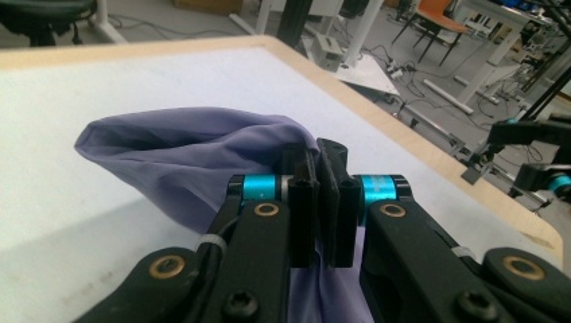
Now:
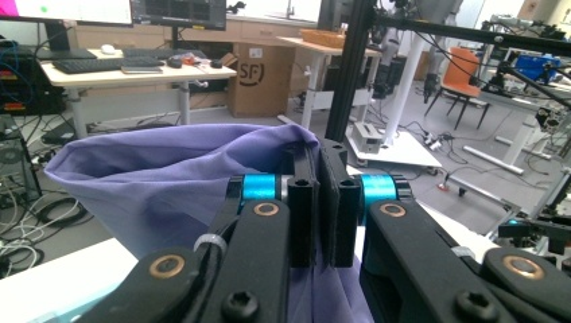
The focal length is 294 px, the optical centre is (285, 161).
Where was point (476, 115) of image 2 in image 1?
[440, 52]
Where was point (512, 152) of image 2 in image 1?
[466, 92]
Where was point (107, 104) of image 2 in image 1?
out of view
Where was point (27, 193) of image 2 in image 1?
out of view
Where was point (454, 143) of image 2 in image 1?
[415, 75]
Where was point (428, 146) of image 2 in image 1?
[390, 73]
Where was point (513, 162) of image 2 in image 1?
[466, 101]
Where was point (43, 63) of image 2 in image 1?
out of view
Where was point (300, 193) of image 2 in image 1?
on the gripper
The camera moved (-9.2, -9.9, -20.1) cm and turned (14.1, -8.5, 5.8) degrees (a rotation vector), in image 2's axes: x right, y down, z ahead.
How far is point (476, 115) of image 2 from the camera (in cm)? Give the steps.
Same point in image 1: (440, 52)
Lens distortion: small
With the camera's turn undone = (440, 52) rotated by (-14.1, 8.5, -5.8) degrees = (479, 106)
Parallax in y = 106 - 115 = -9 px, too small to triangulate
Depth by eye ~ 379.2 cm
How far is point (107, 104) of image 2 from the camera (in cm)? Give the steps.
Same point in image 1: out of view, so can't triangulate
Depth by eye ~ 163.1 cm
